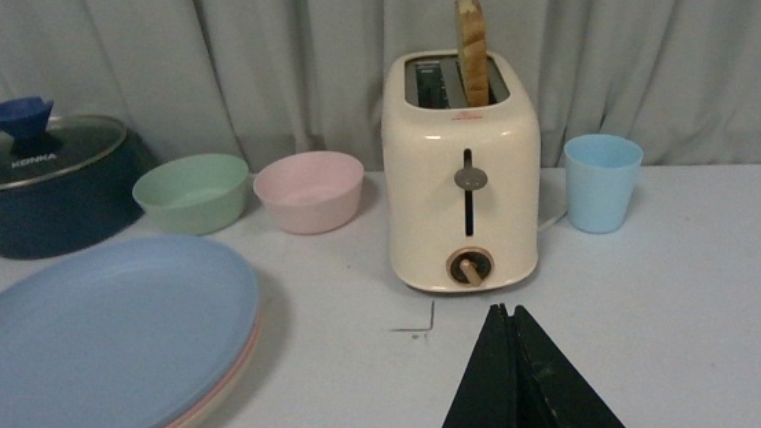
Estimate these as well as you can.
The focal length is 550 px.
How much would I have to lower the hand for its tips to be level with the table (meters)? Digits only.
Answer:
0.257
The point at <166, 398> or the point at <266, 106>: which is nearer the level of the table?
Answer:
point at <166, 398>
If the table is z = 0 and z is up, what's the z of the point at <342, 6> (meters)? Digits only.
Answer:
0.211
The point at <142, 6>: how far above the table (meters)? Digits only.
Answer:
0.215
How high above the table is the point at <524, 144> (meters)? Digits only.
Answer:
0.145
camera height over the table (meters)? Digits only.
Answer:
0.328
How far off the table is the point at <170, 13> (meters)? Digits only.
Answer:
0.207
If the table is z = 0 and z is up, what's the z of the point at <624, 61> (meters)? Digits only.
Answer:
0.147
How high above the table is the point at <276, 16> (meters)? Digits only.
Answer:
0.202
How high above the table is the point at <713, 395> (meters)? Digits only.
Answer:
0.000
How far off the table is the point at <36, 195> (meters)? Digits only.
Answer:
0.065
